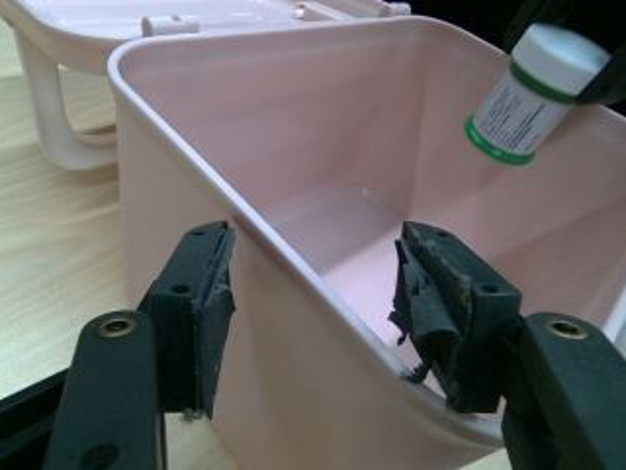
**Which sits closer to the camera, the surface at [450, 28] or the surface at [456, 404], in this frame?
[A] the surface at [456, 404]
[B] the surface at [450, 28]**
[A]

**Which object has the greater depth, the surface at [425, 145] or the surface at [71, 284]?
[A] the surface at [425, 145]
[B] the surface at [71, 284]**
[A]

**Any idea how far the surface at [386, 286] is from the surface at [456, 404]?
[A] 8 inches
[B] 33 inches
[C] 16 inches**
[A]

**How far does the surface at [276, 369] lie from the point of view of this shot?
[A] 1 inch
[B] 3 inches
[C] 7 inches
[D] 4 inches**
[D]

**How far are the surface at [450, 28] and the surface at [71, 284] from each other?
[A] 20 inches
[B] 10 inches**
[B]

